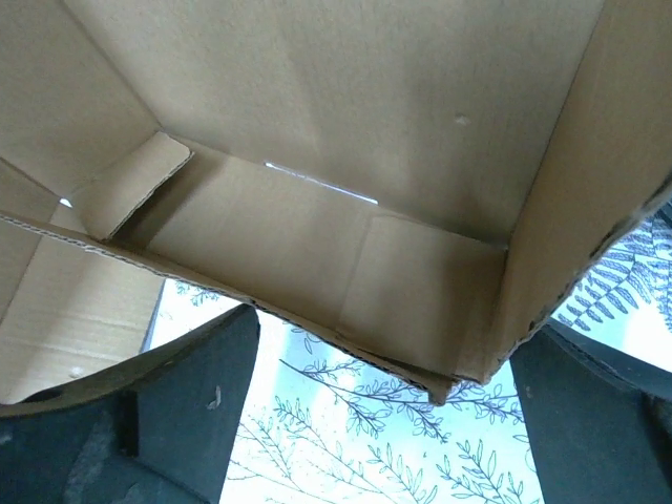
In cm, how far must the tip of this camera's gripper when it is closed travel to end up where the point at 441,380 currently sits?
4.9

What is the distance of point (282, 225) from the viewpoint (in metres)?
0.206

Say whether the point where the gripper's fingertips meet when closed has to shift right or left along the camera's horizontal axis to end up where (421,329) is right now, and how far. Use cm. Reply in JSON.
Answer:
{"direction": "right", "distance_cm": 2.0}

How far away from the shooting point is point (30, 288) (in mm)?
231

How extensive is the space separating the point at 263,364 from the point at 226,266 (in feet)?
0.152

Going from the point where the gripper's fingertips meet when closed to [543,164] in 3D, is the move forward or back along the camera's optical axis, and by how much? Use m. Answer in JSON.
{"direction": "back", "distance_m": 0.020}

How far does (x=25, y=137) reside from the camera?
0.192 metres

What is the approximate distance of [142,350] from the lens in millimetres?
218

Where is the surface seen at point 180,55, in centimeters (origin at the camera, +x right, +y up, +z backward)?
(-5.6, 7.1, -17.1)

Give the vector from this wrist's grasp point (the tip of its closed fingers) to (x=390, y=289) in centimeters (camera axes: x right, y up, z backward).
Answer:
(0.8, 0.4, -4.0)

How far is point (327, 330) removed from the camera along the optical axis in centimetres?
18.6

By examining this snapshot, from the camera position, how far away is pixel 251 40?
0.146 metres

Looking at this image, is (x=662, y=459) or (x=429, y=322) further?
(x=429, y=322)

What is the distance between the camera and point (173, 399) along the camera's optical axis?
0.308ft

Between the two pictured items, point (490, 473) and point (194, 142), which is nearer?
point (490, 473)

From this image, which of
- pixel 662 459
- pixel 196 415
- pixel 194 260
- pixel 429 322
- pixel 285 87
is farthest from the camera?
pixel 194 260

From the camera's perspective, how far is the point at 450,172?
15.7 centimetres

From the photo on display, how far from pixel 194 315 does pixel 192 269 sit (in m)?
0.024

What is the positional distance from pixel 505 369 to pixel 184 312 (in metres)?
0.145

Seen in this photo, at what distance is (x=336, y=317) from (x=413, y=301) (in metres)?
0.032

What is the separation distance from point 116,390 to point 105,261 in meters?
0.169

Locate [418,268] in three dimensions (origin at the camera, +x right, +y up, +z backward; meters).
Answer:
(0.035, -0.007, -0.188)

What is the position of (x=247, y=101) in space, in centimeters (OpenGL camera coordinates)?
(-3.3, 5.7, -17.8)

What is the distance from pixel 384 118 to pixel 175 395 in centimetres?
10.3

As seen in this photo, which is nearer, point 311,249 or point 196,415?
point 196,415

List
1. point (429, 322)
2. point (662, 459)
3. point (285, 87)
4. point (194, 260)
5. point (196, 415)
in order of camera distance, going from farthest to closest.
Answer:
point (194, 260) → point (429, 322) → point (285, 87) → point (196, 415) → point (662, 459)

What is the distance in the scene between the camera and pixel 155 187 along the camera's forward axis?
0.216 metres
